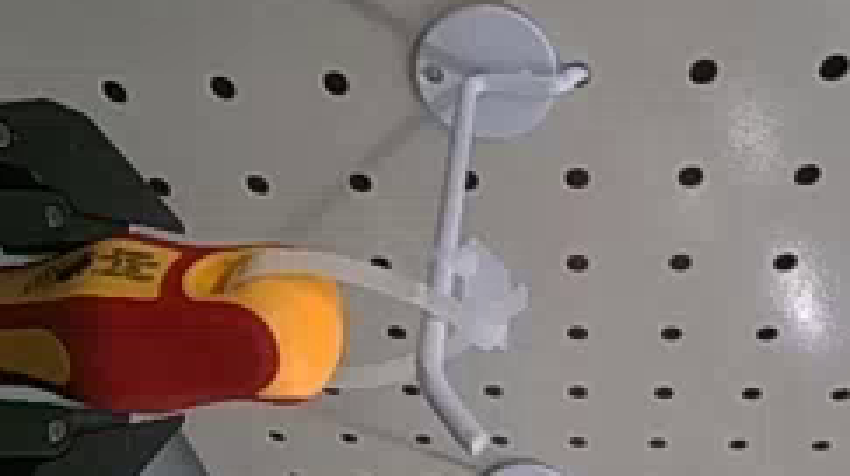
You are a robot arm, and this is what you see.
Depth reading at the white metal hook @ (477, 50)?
6.7 in
